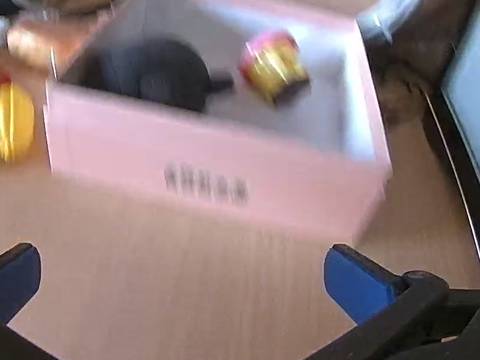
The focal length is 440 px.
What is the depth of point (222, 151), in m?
0.225
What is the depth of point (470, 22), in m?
0.296
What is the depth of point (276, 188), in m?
0.232
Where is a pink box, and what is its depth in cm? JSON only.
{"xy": [308, 167], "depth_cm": 21.9}
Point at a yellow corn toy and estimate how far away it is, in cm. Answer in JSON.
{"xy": [12, 111], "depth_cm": 27.0}
